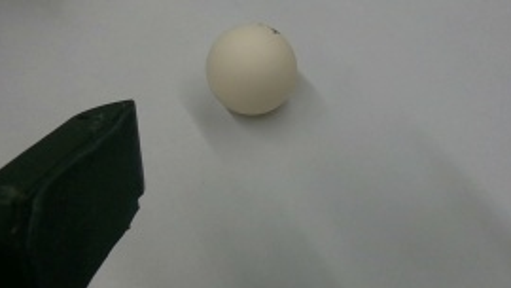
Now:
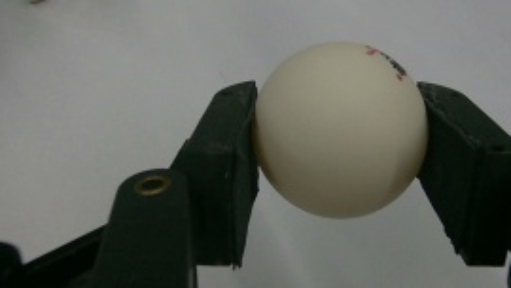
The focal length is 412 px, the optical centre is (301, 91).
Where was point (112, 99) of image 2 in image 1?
[149, 26]
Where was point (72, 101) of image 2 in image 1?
[117, 29]
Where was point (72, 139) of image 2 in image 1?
[121, 53]
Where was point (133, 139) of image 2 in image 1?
[170, 50]
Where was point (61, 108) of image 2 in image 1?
[109, 34]
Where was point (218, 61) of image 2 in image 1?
out of view
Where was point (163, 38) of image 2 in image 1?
out of view
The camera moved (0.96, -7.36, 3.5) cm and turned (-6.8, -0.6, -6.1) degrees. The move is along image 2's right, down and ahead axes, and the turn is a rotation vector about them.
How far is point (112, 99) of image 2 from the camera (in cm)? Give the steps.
Match in image 1: (149, 26)
Lens distortion: small
Corrected for the turn = (149, 26) rotated by (6.8, 0.6, 6.1) degrees = (160, -41)
Parallax in y = -41 − 99 = -140 px
Pixels from centre = -41 − 91 = -132 px
Depth = (focal length × move down − pixels from centre × move ahead) / parallax = (412 × (-7.36) − (-132) × 3.5) / (-140) = (-3032.32 − (-462)) / (-140) = -2570.32 / (-140) = 18.4 cm
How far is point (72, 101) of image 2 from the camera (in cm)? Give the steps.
Match in image 1: (117, 29)
Lens distortion: small
Corrected for the turn = (117, 29) rotated by (6.8, 0.6, 6.1) degrees = (127, -41)
Parallax in y = -41 − 101 = -142 px
Pixels from centre = -41 − 91 = -132 px
Depth = (focal length × move down − pixels from centre × move ahead) / parallax = (412 × (-7.36) − (-132) × 3.5) / (-142) = (-3032.32 − (-462)) / (-142) = -2570.32 / (-142) = 18.1 cm
